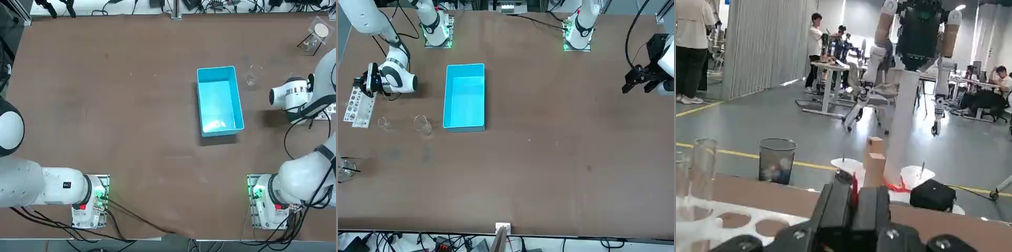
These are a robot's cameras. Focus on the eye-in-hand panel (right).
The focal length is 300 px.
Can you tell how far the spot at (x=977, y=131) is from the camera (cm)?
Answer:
approx. 496.8 cm
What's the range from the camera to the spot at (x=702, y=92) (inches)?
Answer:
approx. 193.1 in
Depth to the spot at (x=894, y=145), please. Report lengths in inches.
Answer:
approx. 81.7 in
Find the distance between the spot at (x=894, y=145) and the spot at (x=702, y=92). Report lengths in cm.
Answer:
approx. 387.7 cm
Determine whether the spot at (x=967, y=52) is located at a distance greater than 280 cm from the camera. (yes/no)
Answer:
yes
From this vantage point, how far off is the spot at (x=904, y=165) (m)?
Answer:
approx. 2.910 m
